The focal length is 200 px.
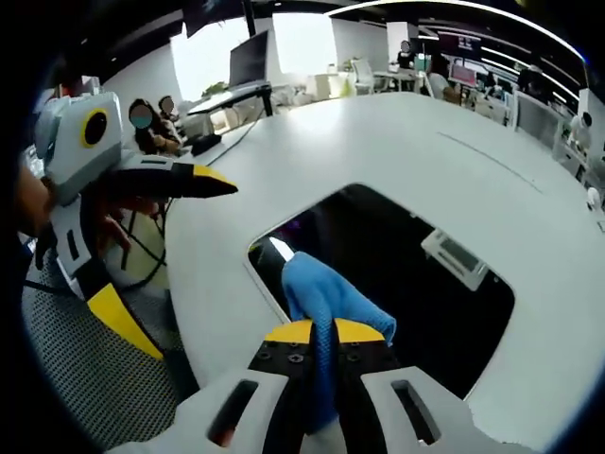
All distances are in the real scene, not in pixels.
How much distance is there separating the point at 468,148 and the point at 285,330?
47.5 centimetres

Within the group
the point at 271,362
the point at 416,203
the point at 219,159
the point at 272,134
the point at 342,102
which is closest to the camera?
the point at 271,362

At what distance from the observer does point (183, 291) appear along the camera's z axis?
16.8 cm

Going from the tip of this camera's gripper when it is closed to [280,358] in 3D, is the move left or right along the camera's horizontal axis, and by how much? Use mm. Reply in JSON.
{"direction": "left", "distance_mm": 26}

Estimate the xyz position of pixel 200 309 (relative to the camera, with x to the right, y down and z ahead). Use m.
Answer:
(-0.106, 0.073, 0.154)

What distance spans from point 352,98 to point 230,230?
0.728m

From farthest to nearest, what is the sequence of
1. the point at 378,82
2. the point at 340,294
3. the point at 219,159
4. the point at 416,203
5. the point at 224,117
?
1. the point at 224,117
2. the point at 378,82
3. the point at 219,159
4. the point at 416,203
5. the point at 340,294

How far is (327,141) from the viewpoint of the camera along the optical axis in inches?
13.92

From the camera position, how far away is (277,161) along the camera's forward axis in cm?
32.0

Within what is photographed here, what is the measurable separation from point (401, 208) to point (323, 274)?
5.02 inches

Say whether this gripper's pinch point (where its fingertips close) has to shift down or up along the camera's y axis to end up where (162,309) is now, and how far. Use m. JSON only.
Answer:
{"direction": "down", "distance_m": 0.025}

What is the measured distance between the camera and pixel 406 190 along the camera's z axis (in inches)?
9.04

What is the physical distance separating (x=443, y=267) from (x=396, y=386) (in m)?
0.131

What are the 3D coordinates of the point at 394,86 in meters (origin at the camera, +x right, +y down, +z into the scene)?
(1.520, -2.776, 2.842)

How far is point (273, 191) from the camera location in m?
0.259

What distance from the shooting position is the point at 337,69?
2.958 metres

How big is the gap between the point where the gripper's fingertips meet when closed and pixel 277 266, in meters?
0.069

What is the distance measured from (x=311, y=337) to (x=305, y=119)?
53.1 cm

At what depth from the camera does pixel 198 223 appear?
23.8cm

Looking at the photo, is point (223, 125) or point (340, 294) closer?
point (340, 294)

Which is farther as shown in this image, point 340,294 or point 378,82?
point 378,82

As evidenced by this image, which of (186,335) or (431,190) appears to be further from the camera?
(431,190)

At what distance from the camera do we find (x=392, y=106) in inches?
21.39

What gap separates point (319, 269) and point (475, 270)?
5.74 inches

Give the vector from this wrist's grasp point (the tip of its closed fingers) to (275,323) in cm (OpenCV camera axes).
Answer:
(-4.2, 1.6, 1.4)

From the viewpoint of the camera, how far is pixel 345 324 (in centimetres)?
9.7

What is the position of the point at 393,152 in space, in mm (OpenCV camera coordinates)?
(133, -133, 300)
